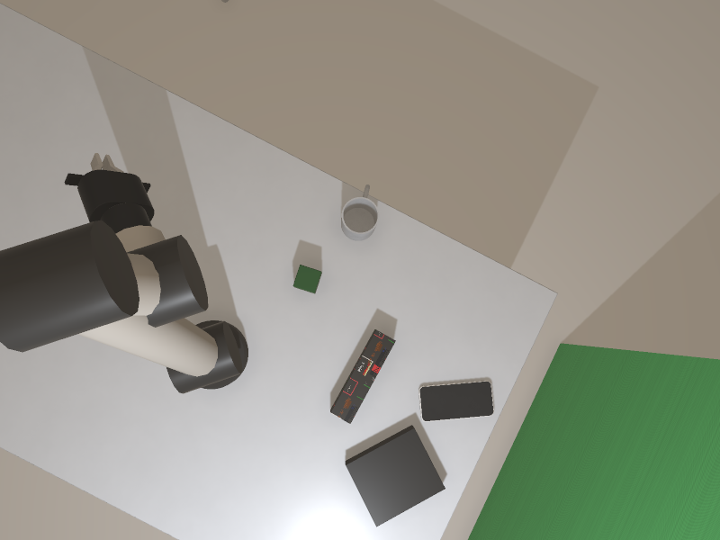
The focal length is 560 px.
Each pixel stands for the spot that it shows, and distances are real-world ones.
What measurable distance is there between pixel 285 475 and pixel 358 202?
573 millimetres

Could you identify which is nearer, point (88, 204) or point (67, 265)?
point (67, 265)

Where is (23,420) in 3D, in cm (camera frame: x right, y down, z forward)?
(-67.2, 30.1, 111.4)

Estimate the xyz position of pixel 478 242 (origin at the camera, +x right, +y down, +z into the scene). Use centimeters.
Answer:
(40.1, -9.3, 188.8)

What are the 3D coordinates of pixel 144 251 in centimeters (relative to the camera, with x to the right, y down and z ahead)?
(-26.6, -2.3, 68.9)

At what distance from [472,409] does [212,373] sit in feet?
1.73

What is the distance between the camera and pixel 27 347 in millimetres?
554

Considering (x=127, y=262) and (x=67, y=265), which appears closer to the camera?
(x=67, y=265)

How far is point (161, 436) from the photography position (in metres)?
1.12

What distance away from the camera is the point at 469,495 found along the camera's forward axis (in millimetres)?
1812

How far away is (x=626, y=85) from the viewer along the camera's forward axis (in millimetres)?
1965

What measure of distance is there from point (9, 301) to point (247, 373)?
66.3cm

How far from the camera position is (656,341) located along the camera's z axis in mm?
1889

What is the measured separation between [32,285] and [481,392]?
0.88m

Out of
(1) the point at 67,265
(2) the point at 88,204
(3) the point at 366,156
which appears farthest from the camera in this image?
(3) the point at 366,156

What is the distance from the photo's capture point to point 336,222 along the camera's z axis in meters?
1.18

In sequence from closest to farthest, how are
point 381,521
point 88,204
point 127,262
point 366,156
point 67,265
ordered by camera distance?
point 67,265 → point 127,262 → point 88,204 → point 381,521 → point 366,156

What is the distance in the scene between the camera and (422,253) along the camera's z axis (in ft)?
3.89

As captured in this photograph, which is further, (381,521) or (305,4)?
(305,4)

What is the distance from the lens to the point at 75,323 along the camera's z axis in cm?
54.1

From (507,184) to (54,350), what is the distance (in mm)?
1443

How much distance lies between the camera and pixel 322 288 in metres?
1.17

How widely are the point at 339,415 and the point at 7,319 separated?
27.40 inches
